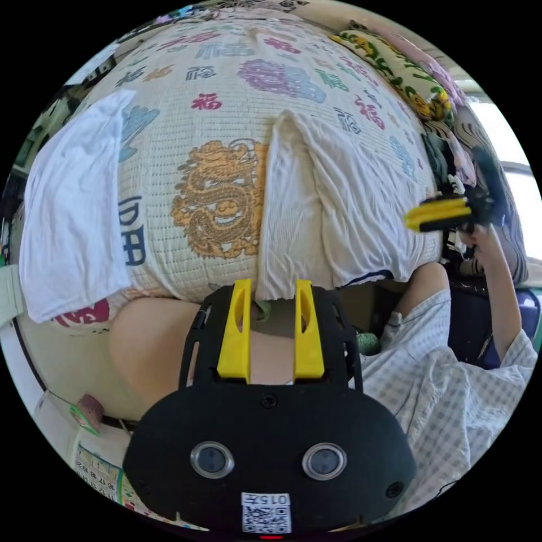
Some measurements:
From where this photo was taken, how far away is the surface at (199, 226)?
17.1cm
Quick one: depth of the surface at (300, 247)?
22.0cm
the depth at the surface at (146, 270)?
15.3cm
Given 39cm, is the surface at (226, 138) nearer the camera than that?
yes
